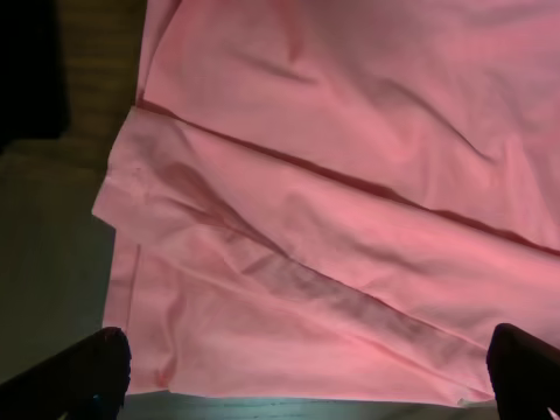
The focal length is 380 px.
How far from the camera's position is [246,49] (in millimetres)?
218

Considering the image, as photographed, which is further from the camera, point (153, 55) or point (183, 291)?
point (183, 291)

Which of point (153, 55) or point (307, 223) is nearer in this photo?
point (153, 55)

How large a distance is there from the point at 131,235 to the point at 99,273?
0.044 m

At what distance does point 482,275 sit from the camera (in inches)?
10.44

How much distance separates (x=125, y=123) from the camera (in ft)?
0.656

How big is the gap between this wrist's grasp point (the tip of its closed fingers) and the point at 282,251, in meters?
0.147

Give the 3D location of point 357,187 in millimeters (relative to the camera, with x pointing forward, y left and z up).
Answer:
(242, -50, 15)

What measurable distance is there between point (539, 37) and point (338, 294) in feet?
0.699

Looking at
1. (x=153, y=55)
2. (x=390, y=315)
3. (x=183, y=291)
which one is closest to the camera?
(x=153, y=55)

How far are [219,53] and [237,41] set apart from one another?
0.012m

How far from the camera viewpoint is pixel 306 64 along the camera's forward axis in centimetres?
22.4

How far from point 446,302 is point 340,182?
119 millimetres

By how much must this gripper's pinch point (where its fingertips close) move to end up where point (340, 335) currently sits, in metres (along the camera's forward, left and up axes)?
(0.165, -0.037, -0.053)

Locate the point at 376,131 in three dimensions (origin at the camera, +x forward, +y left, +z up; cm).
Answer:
(23.6, -6.1, 5.0)

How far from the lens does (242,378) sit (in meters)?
0.258

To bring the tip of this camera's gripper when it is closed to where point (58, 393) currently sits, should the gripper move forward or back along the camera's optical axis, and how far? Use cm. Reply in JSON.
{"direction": "back", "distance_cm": 2.3}

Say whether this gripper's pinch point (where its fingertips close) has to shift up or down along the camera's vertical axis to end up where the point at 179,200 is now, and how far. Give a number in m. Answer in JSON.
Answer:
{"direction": "up", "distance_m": 0.039}

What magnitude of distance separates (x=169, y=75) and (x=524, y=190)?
246 mm

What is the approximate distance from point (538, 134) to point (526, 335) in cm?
22.4

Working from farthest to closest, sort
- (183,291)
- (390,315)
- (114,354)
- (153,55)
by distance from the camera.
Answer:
(390,315) > (183,291) > (153,55) > (114,354)

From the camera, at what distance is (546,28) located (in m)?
0.234

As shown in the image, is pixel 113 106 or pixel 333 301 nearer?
pixel 113 106

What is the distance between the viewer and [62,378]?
0.073 meters

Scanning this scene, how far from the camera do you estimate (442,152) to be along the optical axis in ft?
0.800

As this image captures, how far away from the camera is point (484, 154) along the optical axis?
0.248 m

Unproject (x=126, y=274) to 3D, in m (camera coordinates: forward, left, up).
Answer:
(0.234, 0.092, -0.039)
